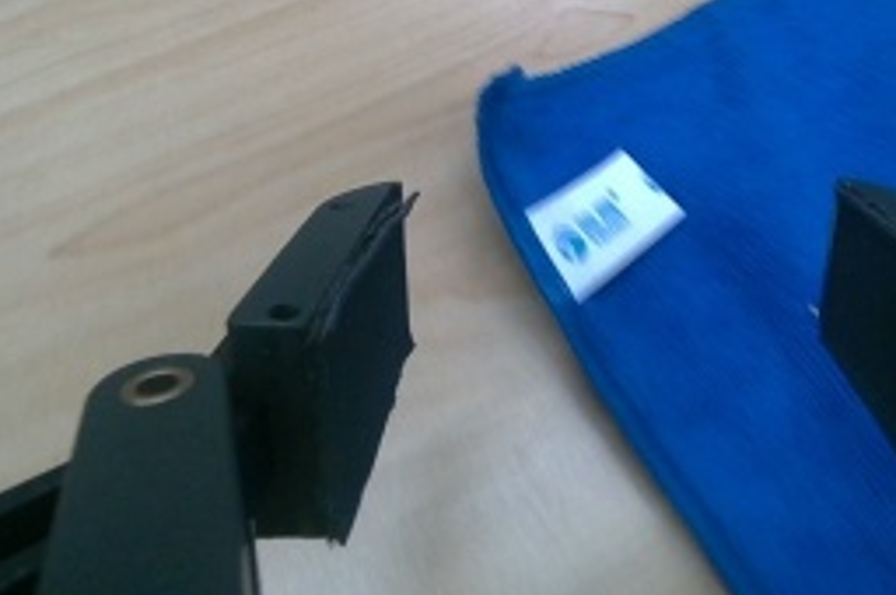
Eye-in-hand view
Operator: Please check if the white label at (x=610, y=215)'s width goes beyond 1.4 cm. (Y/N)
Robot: Y.
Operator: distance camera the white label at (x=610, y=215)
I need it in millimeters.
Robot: 176
